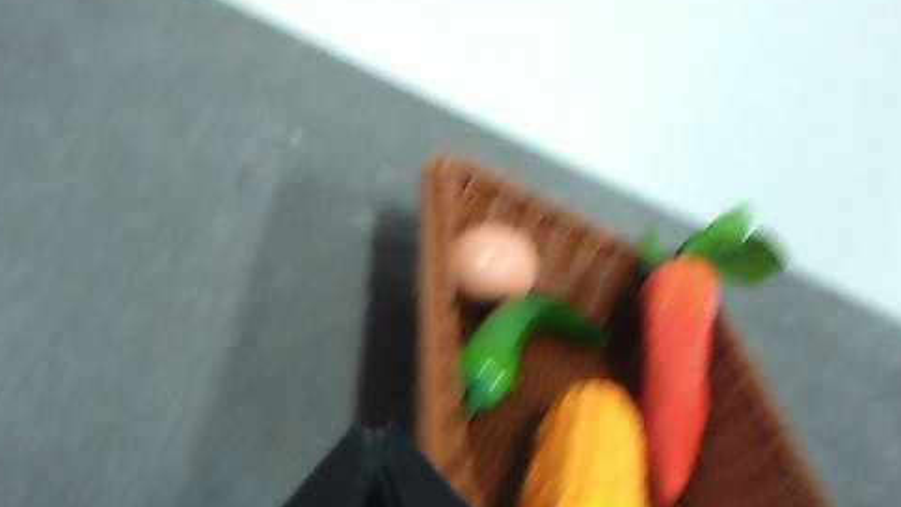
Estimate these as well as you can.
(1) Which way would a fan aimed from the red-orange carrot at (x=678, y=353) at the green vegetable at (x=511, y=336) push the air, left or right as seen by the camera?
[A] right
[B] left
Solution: [B] left
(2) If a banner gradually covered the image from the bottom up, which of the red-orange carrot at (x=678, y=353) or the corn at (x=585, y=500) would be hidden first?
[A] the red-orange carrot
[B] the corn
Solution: [B] the corn
